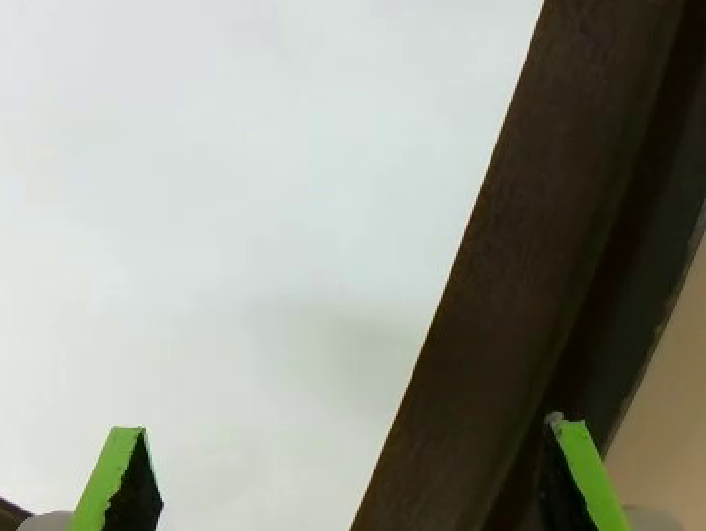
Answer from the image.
Is the point at (x=324, y=86) less than 0.1 metres out from the lens? Return a boolean.

False

So how much further back is the point at (x=449, y=463) than the point at (x=627, y=252), then?

0.033 metres.

distance camera the point at (x=4, y=498)

0.275 metres.

I want to know how far the point at (x=404, y=246) is from the camera.

0.211 metres.

How far does the camera sit from the point at (x=418, y=408)?

0.225 metres.

